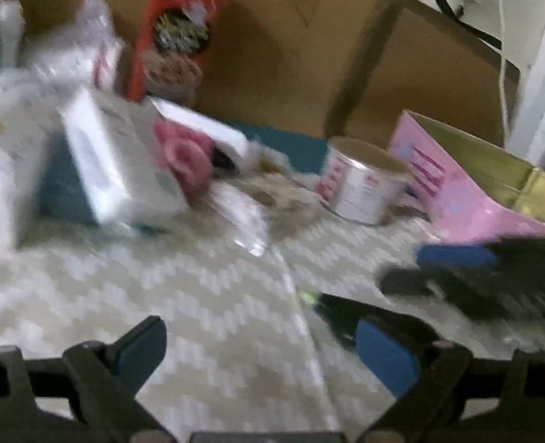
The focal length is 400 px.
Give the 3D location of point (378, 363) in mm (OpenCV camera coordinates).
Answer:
(33, 43, 112)

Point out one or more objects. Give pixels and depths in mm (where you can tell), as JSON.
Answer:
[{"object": "open pink box", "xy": [485, 190]}, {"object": "red cereal box", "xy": [178, 32], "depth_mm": 389}, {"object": "white tin", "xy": [363, 180], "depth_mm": 325}, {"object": "patterned tablecloth", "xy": [99, 301], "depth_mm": 189}, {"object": "pink soft cloth", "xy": [186, 156], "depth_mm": 270}]

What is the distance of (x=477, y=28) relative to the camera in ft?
1.878

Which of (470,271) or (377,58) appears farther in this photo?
(377,58)

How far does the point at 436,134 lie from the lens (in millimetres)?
566

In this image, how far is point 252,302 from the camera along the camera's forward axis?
22.4cm

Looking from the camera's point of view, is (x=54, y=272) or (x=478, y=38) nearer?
(x=54, y=272)

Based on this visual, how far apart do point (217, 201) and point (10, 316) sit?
17.3cm

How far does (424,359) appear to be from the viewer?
0.298 feet

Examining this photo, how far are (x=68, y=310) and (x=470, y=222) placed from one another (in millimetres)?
322

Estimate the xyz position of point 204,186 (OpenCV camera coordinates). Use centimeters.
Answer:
(-5.1, -2.7, 29.4)

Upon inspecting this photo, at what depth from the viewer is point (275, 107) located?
0.575m

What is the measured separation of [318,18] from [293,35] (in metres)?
0.046

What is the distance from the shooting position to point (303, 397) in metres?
0.178

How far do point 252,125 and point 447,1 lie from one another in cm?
39.6

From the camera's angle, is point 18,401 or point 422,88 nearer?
point 18,401

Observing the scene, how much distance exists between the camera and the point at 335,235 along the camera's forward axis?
1.032 feet

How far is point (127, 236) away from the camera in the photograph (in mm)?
239
